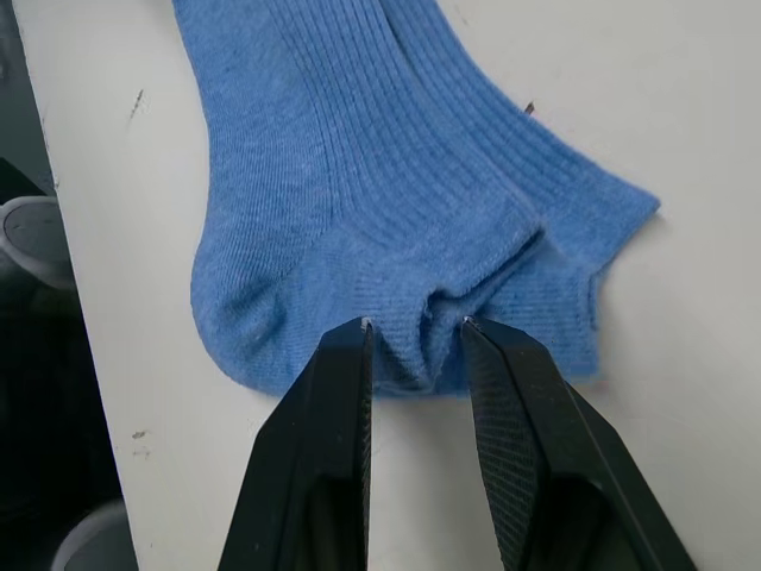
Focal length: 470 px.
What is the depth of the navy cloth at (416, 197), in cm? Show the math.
Real span ~ 12.8 cm
Opposite edges: (208, 197), (653, 197)
Span in pixels = 653 - 208 = 445 px
Distance = focal length * real span / span in pixels = 470 * 12.8 / 445 = 13.5 cm
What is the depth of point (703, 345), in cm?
10.8
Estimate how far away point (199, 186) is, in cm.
16.3
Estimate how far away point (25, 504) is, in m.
0.234
